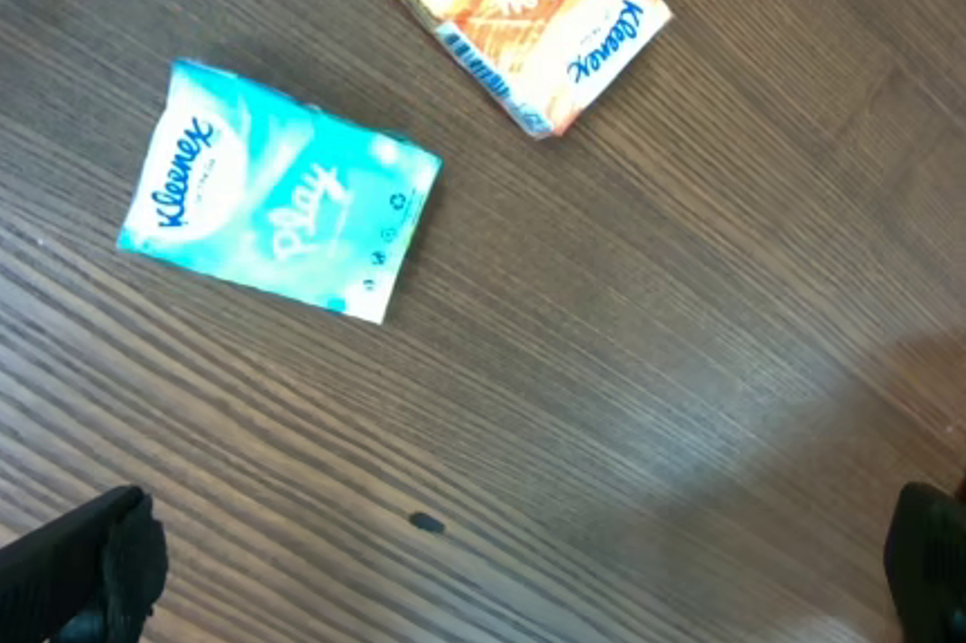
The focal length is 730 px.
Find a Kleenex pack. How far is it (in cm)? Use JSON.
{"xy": [283, 191], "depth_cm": 19.1}
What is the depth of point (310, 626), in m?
0.250
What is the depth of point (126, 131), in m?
0.206
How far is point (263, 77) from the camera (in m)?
0.213
